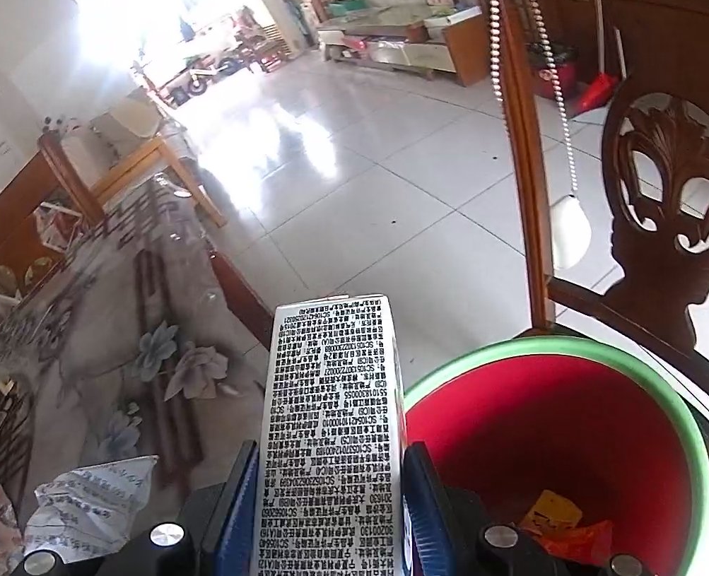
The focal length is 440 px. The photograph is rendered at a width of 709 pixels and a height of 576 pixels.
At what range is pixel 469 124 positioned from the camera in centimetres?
195.0

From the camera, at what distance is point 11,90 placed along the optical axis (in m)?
2.456

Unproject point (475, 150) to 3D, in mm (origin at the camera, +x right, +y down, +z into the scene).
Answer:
(522, -607, 1774)

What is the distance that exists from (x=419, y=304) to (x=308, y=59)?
3868 millimetres

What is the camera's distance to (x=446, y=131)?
1975 millimetres

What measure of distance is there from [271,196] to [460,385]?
2.040m

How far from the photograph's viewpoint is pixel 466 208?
153.5 cm

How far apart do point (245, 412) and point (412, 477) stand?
8.09 inches

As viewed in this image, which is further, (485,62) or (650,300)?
(485,62)

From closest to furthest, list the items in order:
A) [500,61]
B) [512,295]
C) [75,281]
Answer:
[500,61] → [75,281] → [512,295]

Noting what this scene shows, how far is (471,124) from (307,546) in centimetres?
211.5

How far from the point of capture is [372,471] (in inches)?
3.98

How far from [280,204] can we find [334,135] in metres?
0.636

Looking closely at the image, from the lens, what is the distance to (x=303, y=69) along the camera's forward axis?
3911 mm

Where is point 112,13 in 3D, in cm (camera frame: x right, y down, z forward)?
(-259.5, -321.4, 359.8)

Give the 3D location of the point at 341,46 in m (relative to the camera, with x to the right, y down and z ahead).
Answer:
(-0.082, -2.044, 3.264)

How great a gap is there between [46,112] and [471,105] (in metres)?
3.296

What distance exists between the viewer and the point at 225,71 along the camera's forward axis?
15.309ft

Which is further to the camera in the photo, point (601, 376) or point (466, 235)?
point (466, 235)

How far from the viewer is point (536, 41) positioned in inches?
73.38

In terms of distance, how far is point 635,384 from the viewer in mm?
247

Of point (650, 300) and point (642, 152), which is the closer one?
point (642, 152)

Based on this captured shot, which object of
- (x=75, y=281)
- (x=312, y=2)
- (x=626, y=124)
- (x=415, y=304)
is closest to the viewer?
(x=626, y=124)
